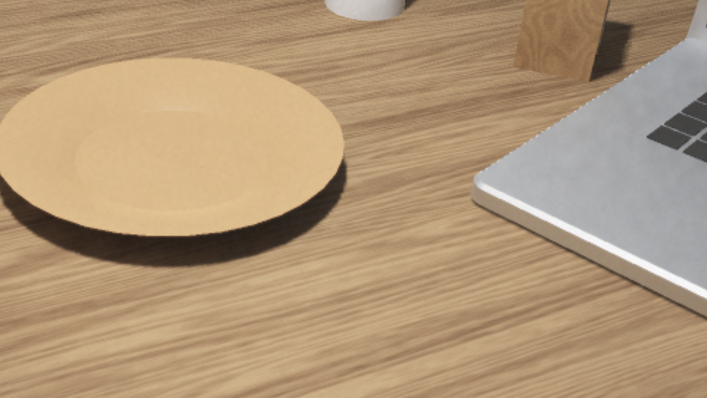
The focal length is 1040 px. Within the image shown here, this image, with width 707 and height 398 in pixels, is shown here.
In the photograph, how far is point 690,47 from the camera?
2.001 feet

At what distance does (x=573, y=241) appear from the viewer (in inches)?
17.60

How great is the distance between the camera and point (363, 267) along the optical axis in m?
0.43

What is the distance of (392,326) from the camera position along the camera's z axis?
0.40 m

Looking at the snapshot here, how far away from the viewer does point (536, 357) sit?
1.289 feet

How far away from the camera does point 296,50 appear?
0.60 m

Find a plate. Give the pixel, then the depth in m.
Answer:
[168,146], 0.490 m

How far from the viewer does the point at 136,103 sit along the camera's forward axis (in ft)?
1.70

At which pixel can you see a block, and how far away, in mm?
(566, 9), 573 mm

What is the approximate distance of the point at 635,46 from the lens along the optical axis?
2.084 ft
